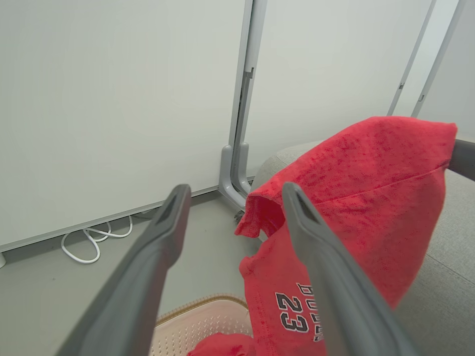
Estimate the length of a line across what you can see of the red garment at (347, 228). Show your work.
Real size ≈ 13.4 cm
Opposite edges: (297, 159), (399, 299)
Size in pixels = √((399 − 297)² + (299 − 159)²) = 173 px
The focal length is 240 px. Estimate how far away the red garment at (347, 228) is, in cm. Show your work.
Depth = focal length × real size ÷ size in pixels = 240 × 13.4 ÷ 173 = 18.6 cm
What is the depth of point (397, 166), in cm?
17.0
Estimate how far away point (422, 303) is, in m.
0.35
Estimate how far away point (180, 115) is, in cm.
70.6
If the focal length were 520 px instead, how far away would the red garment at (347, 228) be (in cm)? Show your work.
Depth = focal length × real size ÷ size in pixels = 520 × 13.4 ÷ 173 = 40.3 cm
